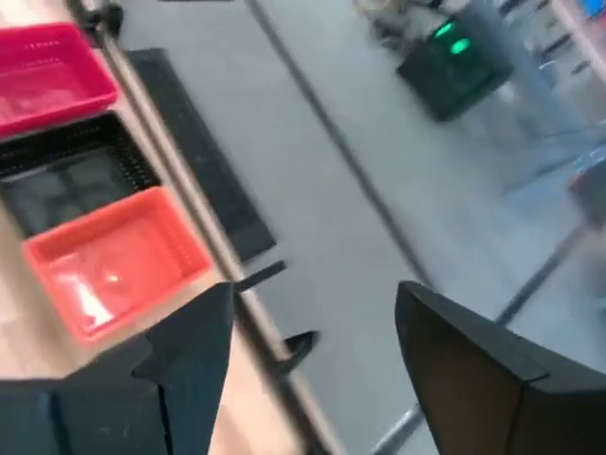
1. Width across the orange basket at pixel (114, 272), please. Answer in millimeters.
155mm
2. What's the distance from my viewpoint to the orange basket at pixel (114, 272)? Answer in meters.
0.462m
